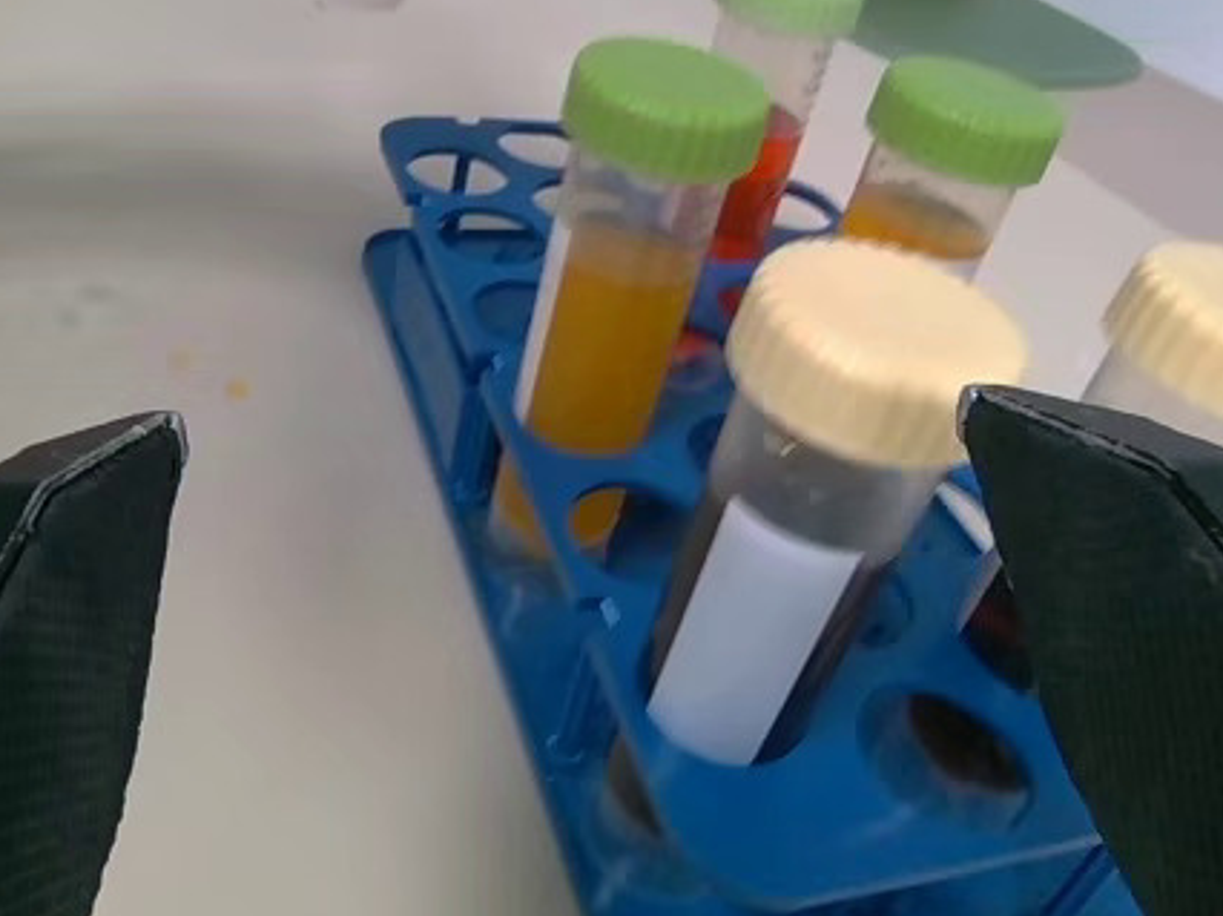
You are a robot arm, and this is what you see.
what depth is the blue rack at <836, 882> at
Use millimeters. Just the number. 156
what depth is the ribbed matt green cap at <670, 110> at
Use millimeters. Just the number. 179
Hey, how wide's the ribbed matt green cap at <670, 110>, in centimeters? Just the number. 3.2
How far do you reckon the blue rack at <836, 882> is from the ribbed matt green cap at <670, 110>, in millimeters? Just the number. 116
